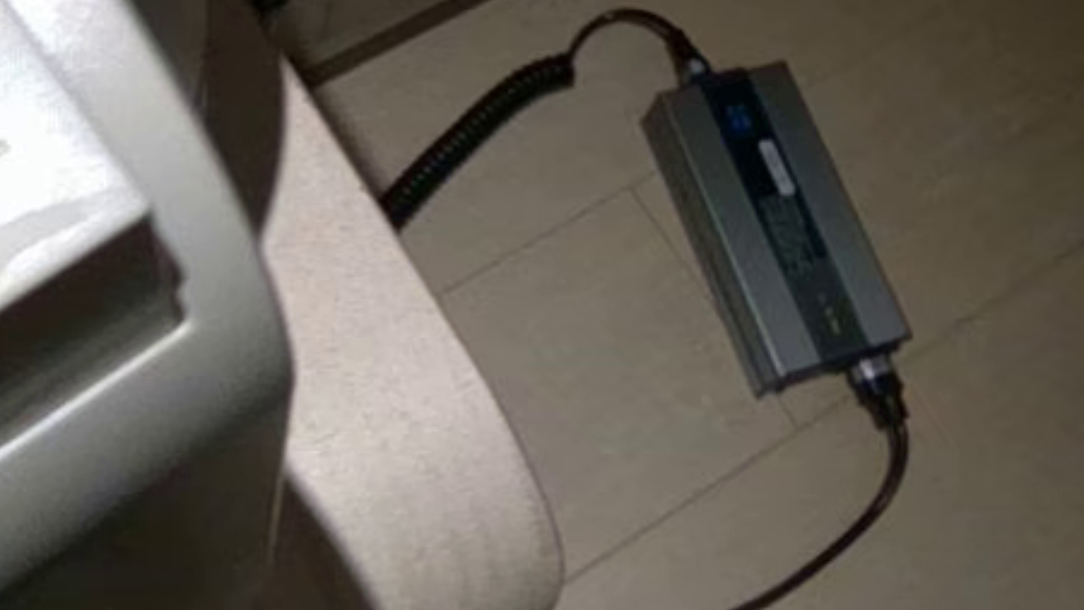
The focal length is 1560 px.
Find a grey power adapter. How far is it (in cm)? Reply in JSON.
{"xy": [774, 227], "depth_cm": 106.6}
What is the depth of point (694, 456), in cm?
104.3
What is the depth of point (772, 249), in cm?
106.0
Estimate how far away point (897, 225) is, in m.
1.13
